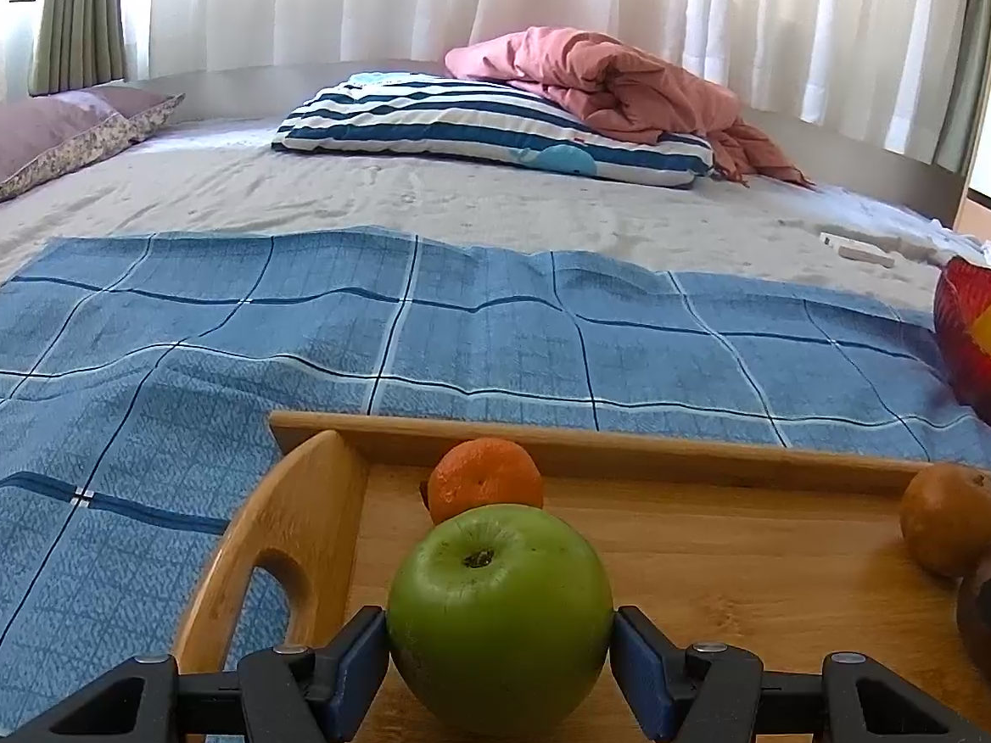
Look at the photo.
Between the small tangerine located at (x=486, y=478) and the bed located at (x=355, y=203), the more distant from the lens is the bed.
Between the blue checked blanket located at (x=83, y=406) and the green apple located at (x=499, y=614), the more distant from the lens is the blue checked blanket.
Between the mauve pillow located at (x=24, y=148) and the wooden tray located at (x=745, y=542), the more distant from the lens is the mauve pillow.
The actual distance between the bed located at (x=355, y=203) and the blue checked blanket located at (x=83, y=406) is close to 471 mm.
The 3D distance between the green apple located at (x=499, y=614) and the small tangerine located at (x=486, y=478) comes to 88 mm.
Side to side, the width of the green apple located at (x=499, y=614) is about 49 mm.
